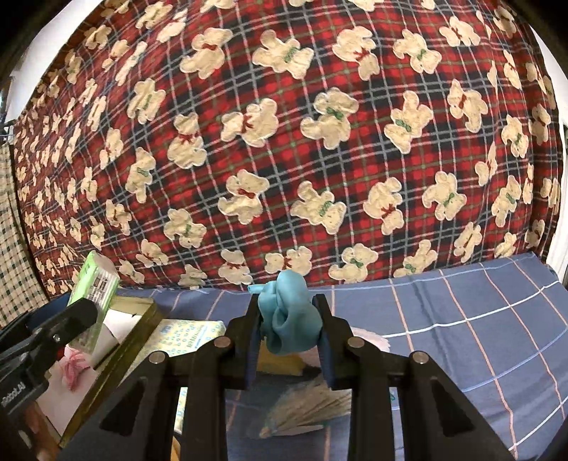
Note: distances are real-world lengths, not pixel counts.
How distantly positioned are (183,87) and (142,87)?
0.078 m

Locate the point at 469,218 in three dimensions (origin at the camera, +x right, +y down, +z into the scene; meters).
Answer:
(0.279, -0.038, 0.245)

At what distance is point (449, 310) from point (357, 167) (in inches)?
8.85

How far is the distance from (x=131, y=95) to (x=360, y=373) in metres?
0.396

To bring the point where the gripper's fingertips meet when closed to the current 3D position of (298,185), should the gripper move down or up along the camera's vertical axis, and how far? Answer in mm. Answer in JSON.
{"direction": "up", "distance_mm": 111}

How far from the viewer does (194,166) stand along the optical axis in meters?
0.259

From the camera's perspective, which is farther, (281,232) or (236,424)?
(281,232)

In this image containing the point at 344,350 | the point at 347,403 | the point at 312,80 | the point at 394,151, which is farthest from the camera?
the point at 394,151

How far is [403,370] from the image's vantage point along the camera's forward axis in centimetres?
6.4

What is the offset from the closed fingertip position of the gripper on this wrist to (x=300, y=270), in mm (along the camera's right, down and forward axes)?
(20, 4, 204)

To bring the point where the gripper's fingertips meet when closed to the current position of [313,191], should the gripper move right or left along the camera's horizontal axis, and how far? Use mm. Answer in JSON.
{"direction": "right", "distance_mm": 33}

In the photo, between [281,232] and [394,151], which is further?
[281,232]

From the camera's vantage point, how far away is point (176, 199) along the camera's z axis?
283mm

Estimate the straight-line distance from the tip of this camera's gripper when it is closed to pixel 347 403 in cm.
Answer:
10.4

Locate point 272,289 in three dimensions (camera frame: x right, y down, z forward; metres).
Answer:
(-0.008, 0.024, 0.112)

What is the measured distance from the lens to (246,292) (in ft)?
1.166

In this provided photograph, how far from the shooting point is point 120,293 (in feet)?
1.317

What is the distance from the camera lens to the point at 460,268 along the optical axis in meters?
0.273

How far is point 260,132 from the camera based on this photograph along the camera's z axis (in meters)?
0.236

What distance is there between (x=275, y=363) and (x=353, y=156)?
0.803 feet

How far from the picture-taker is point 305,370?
169 mm

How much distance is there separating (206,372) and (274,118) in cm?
25.5

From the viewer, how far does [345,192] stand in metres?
0.271

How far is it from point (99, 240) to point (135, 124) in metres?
0.269

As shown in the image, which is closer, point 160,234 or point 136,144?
point 136,144

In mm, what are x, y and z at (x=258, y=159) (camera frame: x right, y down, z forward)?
(-34, -104, 253)

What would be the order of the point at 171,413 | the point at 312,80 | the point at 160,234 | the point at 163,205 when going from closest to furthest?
the point at 171,413
the point at 312,80
the point at 163,205
the point at 160,234
